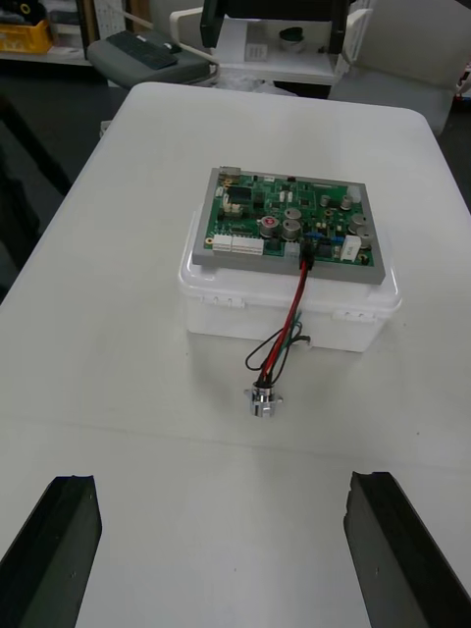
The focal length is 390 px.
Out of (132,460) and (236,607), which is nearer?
(236,607)

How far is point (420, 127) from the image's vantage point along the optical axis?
0.904 meters

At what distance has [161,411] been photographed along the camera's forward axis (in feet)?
1.403

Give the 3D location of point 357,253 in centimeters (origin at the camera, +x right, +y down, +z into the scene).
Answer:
(12.7, -6.0, 38.9)

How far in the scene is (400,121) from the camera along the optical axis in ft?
3.001

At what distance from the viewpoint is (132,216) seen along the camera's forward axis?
0.633m

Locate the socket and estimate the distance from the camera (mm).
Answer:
[263, 402], 381 mm

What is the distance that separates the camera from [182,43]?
154.4 cm

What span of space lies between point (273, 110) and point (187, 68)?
95.6 centimetres

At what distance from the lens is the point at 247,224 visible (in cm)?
41.1

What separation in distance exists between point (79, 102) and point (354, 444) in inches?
100.34

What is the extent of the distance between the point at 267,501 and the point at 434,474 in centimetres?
18.0

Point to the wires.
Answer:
(288, 329)

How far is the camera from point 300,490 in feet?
1.261

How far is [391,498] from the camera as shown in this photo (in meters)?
0.103

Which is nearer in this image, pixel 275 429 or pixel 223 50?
pixel 275 429

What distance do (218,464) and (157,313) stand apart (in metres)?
0.212

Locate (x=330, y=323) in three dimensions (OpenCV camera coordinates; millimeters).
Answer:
(112, 12, 439)

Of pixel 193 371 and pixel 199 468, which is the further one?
pixel 193 371
